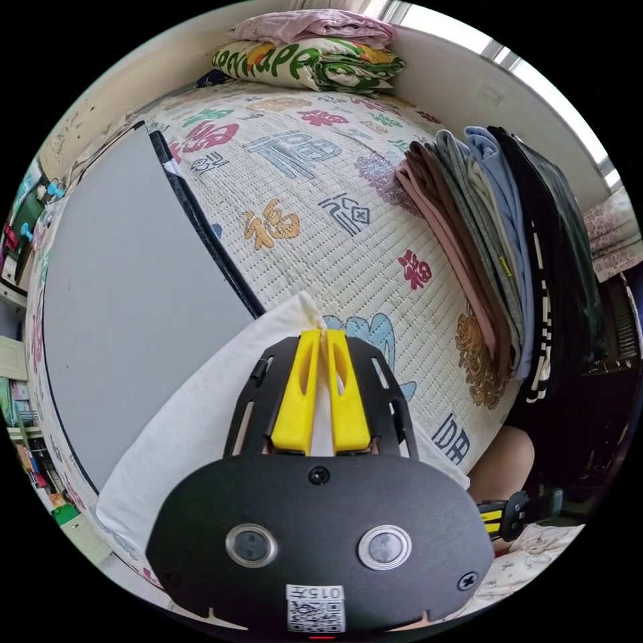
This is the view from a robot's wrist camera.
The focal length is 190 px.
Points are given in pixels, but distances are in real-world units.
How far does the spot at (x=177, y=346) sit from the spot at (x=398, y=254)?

About 38.2 cm apart.

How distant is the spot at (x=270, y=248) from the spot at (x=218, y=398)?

Best guess: 22.8 cm.

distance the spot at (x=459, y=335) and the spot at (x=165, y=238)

56.9 cm or so.

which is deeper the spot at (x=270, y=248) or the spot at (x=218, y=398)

The spot at (x=270, y=248), it's more distant.

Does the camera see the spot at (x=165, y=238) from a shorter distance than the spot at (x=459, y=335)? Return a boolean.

true

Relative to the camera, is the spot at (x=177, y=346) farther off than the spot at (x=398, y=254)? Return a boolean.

false

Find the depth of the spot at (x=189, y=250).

I'd say 23.6 cm.

